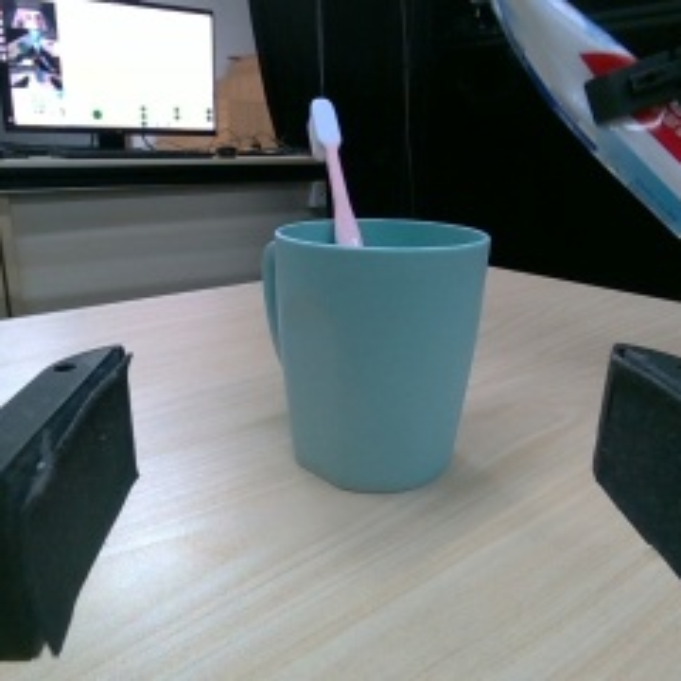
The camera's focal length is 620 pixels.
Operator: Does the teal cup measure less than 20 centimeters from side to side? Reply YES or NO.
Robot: YES.
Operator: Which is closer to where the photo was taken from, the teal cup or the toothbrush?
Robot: The teal cup.
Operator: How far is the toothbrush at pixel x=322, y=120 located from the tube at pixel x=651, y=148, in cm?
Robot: Approximately 16.6 centimeters.
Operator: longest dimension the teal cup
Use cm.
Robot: Approximately 12.5 centimeters.
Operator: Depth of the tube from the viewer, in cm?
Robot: Approximately 30.7 centimeters.
